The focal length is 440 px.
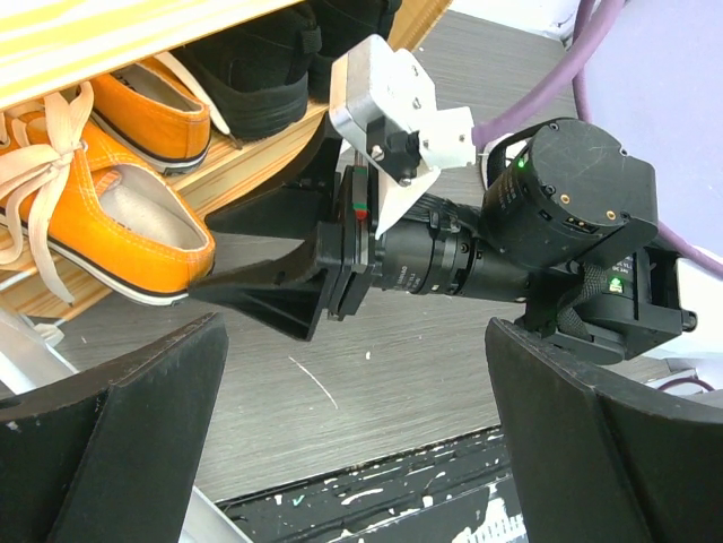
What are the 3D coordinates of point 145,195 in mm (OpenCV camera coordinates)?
(-138, -50, 282)

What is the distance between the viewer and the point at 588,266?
9.12 inches

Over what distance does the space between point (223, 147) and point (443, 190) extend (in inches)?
15.00

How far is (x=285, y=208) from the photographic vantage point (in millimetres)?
277

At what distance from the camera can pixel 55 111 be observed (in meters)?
0.241

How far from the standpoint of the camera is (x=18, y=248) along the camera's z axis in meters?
0.259

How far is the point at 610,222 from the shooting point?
0.191 m

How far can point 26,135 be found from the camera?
24.3 cm

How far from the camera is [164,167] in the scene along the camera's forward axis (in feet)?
1.030

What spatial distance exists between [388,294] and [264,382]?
0.620 feet

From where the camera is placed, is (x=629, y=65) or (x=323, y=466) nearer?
(x=323, y=466)

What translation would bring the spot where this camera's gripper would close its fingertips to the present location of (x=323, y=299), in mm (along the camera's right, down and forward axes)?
(-18, -4, 83)

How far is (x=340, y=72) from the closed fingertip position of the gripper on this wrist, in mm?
102

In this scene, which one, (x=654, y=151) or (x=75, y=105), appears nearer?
(x=75, y=105)

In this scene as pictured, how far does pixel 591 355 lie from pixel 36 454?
263mm

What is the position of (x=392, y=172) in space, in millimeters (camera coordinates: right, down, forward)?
(13, -43, 187)

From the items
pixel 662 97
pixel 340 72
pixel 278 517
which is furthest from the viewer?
pixel 662 97

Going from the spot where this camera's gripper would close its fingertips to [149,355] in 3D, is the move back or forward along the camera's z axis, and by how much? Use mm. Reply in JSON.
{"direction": "back", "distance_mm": 47}

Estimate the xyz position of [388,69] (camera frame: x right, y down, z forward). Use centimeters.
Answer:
(1.0, -7.9, 17.1)

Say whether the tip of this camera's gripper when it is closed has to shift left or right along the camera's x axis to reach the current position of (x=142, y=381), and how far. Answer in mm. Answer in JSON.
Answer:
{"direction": "left", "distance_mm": 43}

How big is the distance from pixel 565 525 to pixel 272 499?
407 millimetres

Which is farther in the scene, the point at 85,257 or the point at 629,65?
the point at 629,65

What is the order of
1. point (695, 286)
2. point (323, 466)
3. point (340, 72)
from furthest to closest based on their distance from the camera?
1. point (323, 466)
2. point (695, 286)
3. point (340, 72)

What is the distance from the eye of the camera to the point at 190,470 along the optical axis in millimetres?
118

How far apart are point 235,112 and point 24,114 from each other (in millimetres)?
133

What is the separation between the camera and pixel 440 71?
2.409 feet

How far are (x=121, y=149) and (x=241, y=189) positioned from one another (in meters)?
0.236
